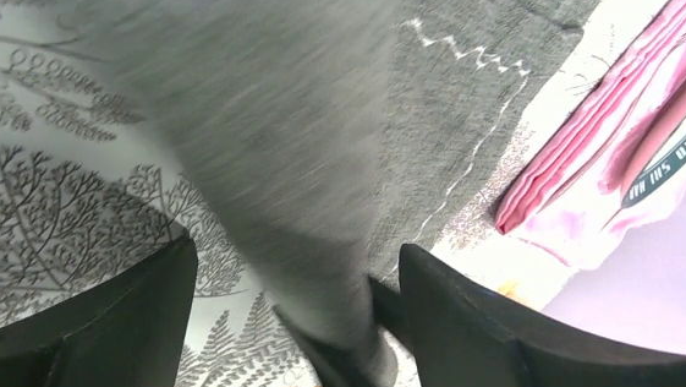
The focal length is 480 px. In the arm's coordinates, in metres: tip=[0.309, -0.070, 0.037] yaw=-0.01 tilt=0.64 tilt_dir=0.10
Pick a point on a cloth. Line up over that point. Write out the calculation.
Cloth: pixel (560, 207)
Where the gripper would land: (292, 249)
Gap right in the picture ≈ 0.269 m
Gap up in the picture ≈ -0.164 m (measured in the arm's xy plane; from this camera angle, the point appears above the landing spot)
Picture right, in the arm's axes = (cos(yaw), sin(yaw)) = (cos(-0.01), sin(-0.01)) = (1.000, -0.010)
Picture up, in the arm's axes = (-sin(yaw), cos(yaw)) = (0.010, 1.000)
Move = gap right × picture right + gap up × picture up = 0.269 × (1.000, -0.010) + (-0.164) × (0.010, 1.000) = (0.267, -0.167) m
New position = tip + move = (0.309, -0.070) + (0.267, -0.167) = (0.576, -0.237) m
Distance to move = √(0.267² + (-0.167)²) = 0.315 m
Lined up before the move (within 0.02 m)? 0.315 ≥ 0.02, so no
